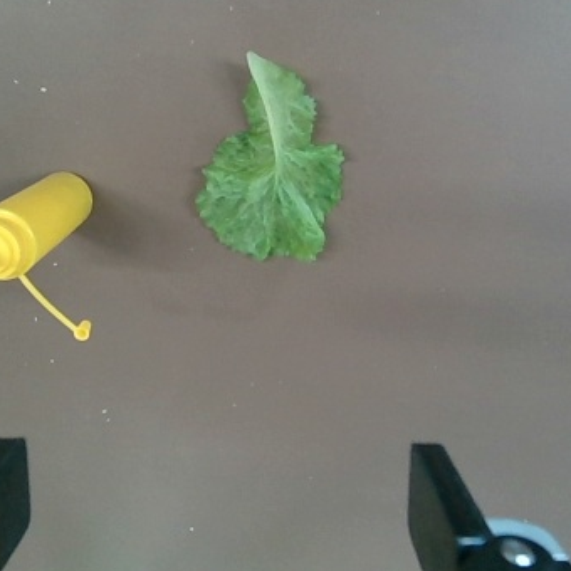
Across and up/down, how far is the yellow squeeze bottle from where the TCP is pointing, in cm? Reply in plain English. -> 14.8 cm to the left and 2.3 cm up in the gripper's frame.
Compute the depth of the yellow squeeze bottle in camera coordinates. Report lengths in cm. Tell me briefly. -> Somewhere near 40.1 cm.
What is the lateral distance, with direction, from the gripper tips to the green lettuce leaf, in cm? Tell me briefly. -> 1.8 cm to the right, roughly.
